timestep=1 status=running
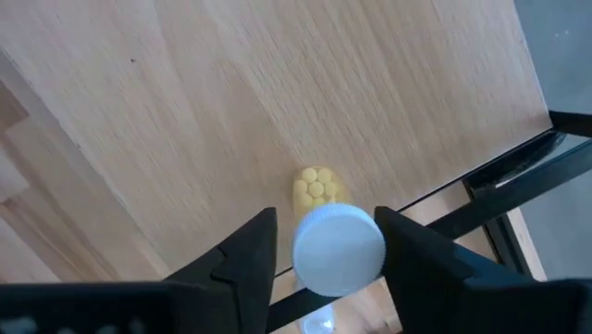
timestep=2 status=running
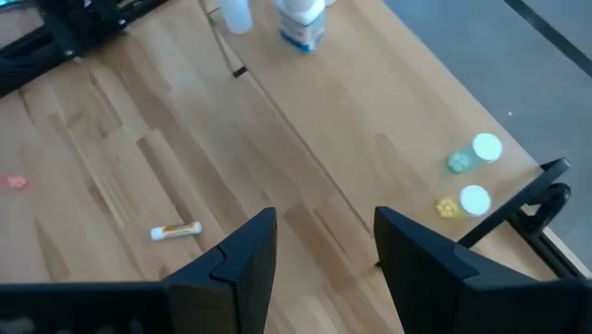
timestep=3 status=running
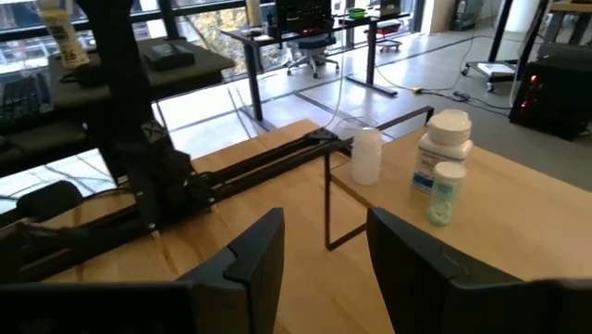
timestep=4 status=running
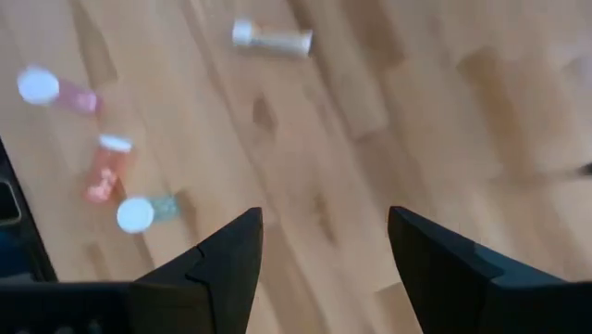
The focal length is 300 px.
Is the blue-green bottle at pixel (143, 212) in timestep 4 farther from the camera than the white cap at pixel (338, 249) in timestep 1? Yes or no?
Yes

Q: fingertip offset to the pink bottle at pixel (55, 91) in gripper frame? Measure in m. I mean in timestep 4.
left: 0.207, up: 0.029 and forward: 0.146

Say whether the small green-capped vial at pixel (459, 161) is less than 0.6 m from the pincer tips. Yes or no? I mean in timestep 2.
Yes

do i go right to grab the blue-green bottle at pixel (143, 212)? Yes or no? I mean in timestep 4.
No

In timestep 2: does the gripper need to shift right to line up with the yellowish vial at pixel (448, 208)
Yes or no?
Yes

